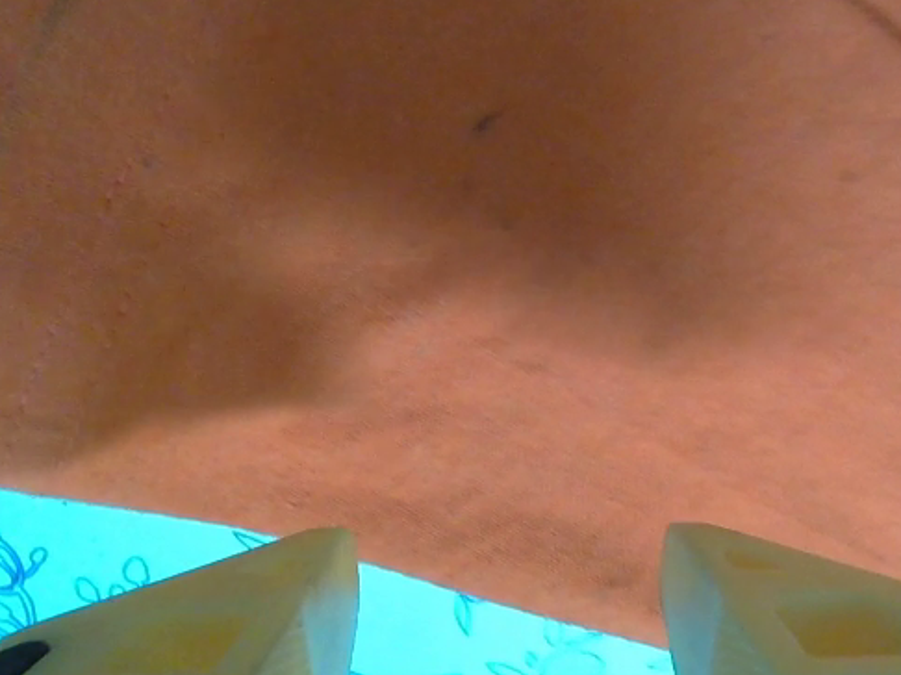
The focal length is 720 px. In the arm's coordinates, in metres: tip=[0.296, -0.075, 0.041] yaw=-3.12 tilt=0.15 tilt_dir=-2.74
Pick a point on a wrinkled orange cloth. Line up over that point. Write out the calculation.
Wrinkled orange cloth: pixel (501, 212)
Spot straight below the gripper: (485, 434)
Offset right in the image ≈ 0.004 m
Offset up in the image ≈ 0.038 m
Image right, in the arm's axes = (cos(yaw), sin(yaw)) = (cos(-3.12), sin(-3.12)) = (-1.000, -0.022)
Image up, in the arm's axes = (-sin(yaw), cos(yaw)) = (0.022, -1.000)
Move = offset right × image right + offset up × image up = 0.004 × (-1.000, -0.022) + 0.038 × (0.022, -1.000) = (-0.003, -0.038) m
Target = tip + move = (0.296, -0.075) + (-0.003, -0.038) = (0.293, -0.113) m
Distance to move = √((-0.003)² + (-0.038)²) = 0.038 m
Already lined up (within 0.02 m)? 0.038 ≥ 0.02, so no
